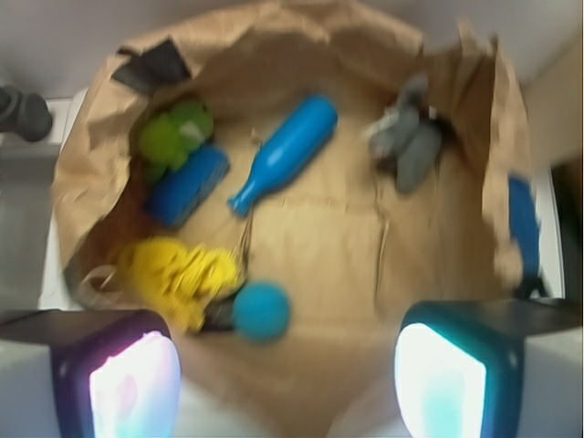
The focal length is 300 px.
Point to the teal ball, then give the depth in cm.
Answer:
[263, 312], 19.9 cm

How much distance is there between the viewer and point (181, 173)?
231mm

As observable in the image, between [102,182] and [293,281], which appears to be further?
[293,281]

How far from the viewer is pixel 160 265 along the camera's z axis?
20.5cm

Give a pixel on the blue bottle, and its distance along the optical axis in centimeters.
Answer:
(286, 150), 22.7 centimeters

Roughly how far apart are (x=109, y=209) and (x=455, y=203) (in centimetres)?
24.8

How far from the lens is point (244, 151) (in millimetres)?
250

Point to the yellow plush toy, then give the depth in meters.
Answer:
(178, 275), 0.204 meters

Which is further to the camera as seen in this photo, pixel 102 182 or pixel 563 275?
pixel 563 275

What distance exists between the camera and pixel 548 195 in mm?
253

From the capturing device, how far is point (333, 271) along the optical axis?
0.23 metres

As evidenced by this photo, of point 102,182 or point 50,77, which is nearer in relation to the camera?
point 102,182

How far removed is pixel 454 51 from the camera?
0.533 feet

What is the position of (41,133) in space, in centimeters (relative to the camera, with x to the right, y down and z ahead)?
(-23.2, -8.8, 27.8)

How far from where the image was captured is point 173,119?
218mm

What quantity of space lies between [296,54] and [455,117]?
12.0 cm

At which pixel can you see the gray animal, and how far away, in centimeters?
(406, 137), 21.3 centimeters

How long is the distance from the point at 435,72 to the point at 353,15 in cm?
6.2

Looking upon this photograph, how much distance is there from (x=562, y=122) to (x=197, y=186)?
281mm

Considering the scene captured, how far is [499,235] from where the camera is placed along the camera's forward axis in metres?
0.14

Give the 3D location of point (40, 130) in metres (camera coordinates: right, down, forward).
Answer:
(-0.230, -0.090, 0.274)
